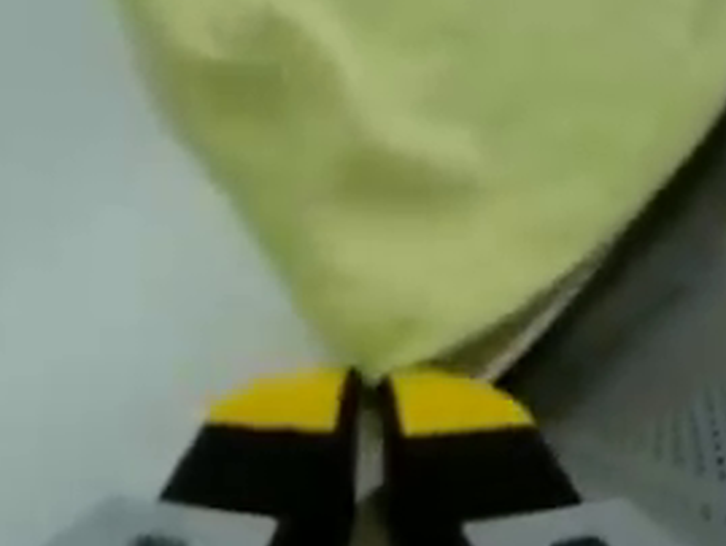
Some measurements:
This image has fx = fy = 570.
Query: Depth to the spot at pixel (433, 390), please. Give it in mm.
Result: 107 millimetres
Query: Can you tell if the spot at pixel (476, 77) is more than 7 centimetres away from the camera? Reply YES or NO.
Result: YES
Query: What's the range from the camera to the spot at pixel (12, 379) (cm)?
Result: 13.1 centimetres
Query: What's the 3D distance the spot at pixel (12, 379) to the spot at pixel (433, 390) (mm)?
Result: 107 millimetres
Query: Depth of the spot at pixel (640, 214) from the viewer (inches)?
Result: 6.5 inches
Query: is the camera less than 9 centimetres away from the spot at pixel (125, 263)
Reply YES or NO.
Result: NO
